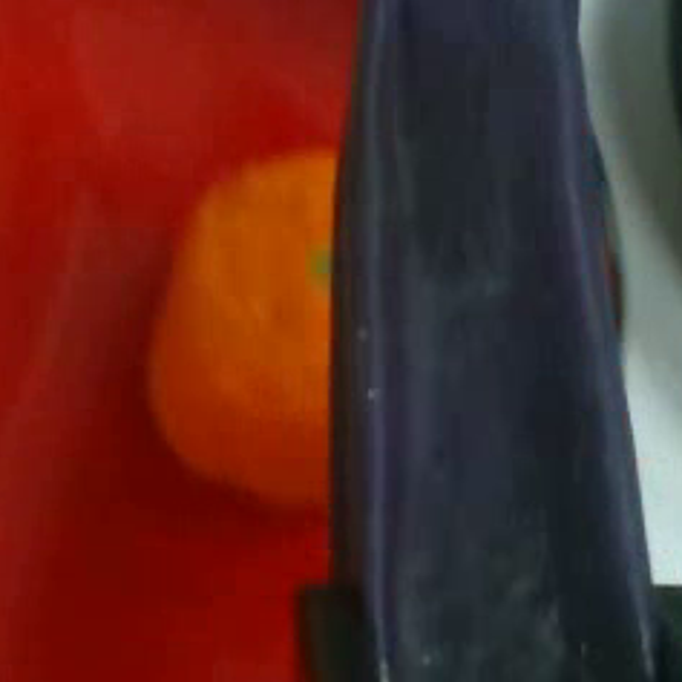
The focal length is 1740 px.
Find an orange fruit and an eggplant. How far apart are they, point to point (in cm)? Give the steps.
Orange fruit: at (243, 329), depth ≈ 28.9 cm
Eggplant: at (490, 551), depth ≈ 17.1 cm
Gap in the image plane ≈ 3.3 cm
Depth gap = 28.9 − 17.1 = 11.8 cm
Distance = √(gap in the image plane² + depth gap²) = √(3.3² + 11.8²) = 12.3 cm
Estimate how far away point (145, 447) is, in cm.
33.9
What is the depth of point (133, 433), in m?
0.34
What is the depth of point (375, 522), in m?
0.17
